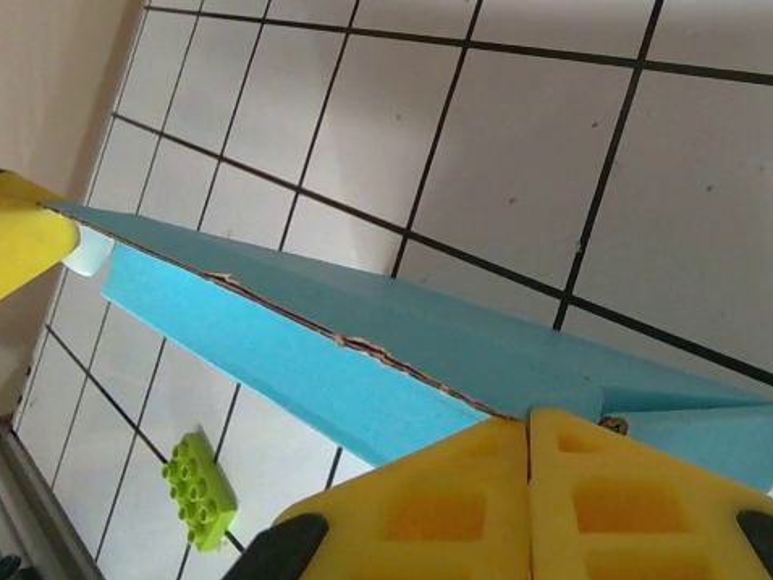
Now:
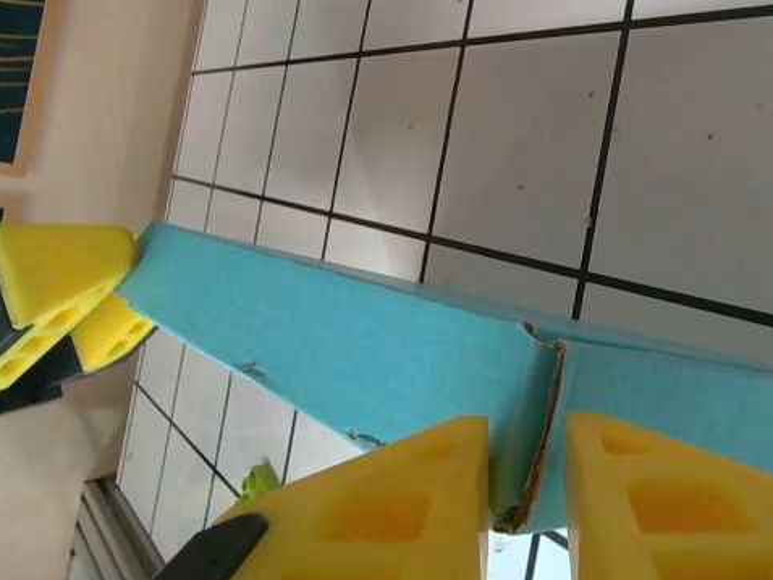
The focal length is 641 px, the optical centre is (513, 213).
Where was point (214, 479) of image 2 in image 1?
[135, 439]
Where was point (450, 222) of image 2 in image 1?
[431, 221]
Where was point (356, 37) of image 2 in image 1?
[346, 12]
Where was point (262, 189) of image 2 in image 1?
[221, 149]
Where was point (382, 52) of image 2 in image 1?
[375, 34]
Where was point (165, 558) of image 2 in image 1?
[67, 513]
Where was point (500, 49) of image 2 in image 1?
[505, 58]
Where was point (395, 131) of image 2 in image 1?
[380, 118]
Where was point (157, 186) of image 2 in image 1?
[90, 117]
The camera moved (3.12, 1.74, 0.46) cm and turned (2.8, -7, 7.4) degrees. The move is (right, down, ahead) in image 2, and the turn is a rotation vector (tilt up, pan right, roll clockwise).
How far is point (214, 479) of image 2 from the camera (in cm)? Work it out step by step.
In image 1: (135, 439)
Lens distortion: small
Without the rotation = (135, 439) rotated by (-2.8, 7, -7.4) degrees = (260, 501)
Disparity in x = 260 - 214 = 46 px
Pixels from centre = 260 - 513 = -253 px
Depth = (focal length × move right - pixels from centre × move ahead) / disparity = (641 × 3.12 - (-253) × 0.46) / 46 = (1999.92 - (-116.38)) / 46 = 2116.3 / 46 = 46.0 cm
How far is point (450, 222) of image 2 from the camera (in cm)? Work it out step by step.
In image 1: (431, 221)
Lens distortion: small
Without the rotation = (431, 221) rotated by (-2.8, 7, -7.4) degrees = (513, 258)
Disparity in x = 513 - 450 = 63 px
Pixels from centre = 513 - 513 = 0 px
Depth = (focal length × move right - pixels from centre × move ahead) / disparity = (641 × 3.12 - 0 × 0.46) / 63 = (1999.92 - 0) / 63 = 1999.92 / 63 = 31.7 cm
